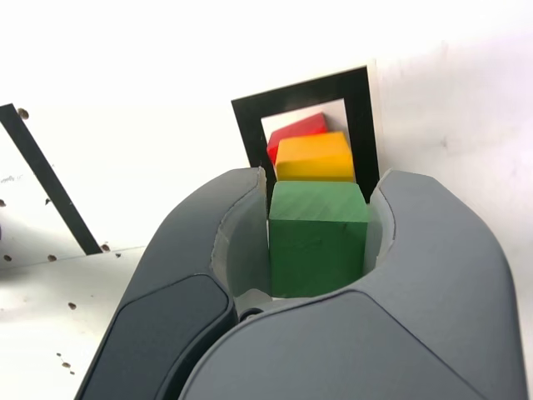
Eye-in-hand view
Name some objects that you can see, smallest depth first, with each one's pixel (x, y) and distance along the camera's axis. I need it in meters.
1. yellow cube: [327, 157], 0.168 m
2. red cube: [315, 124], 0.221 m

